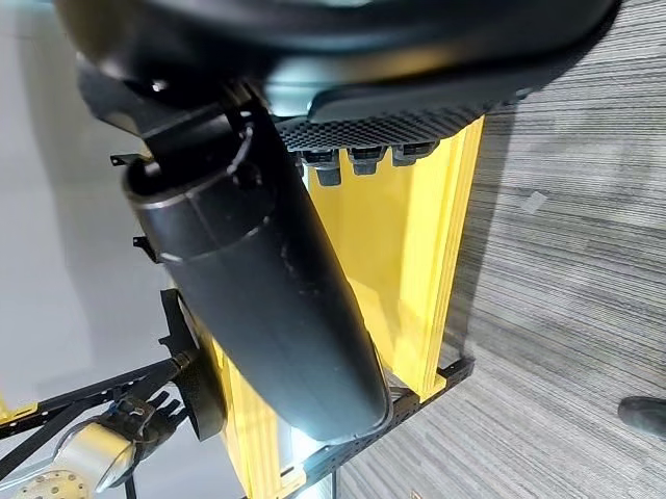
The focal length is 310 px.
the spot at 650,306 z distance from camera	0.468 m
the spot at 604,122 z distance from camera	0.468 m
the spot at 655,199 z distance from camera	0.441 m
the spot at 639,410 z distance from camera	0.489 m
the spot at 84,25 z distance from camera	0.043 m
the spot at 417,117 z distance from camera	0.068 m
